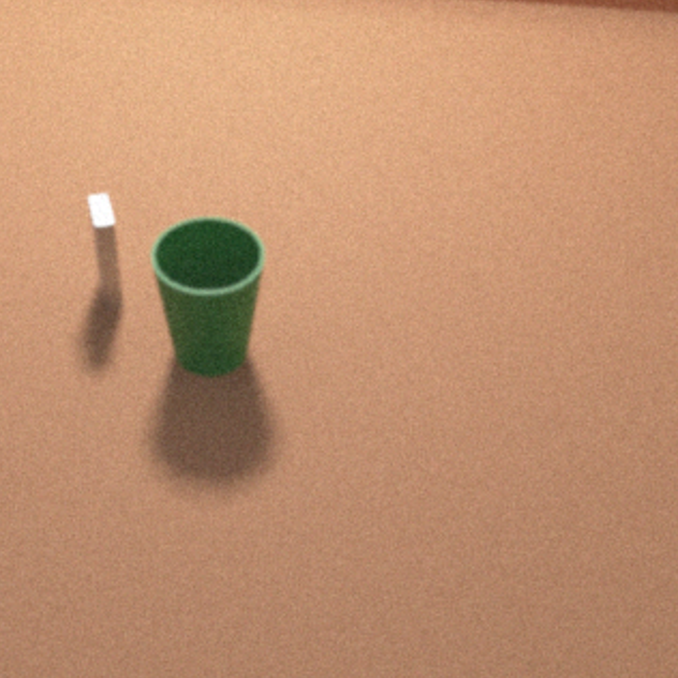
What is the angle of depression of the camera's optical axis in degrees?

46°

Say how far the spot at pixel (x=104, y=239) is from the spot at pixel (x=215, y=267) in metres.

0.088 m

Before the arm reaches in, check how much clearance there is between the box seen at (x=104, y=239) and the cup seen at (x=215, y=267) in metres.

0.046 m

